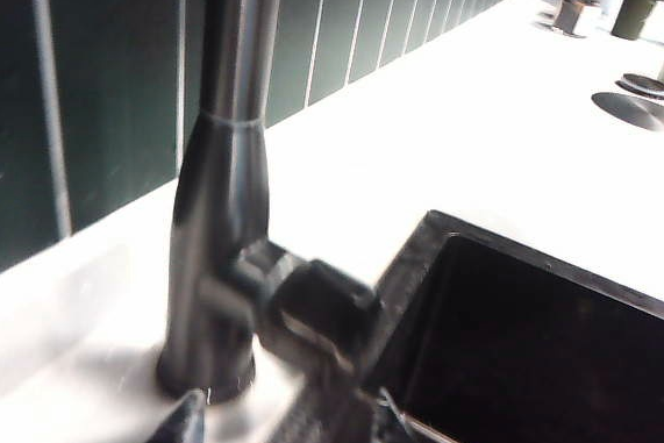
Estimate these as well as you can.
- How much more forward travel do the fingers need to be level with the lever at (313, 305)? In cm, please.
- 9 cm
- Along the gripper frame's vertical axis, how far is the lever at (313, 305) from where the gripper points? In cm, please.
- Down by 5 cm
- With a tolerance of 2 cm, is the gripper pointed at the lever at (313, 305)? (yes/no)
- No
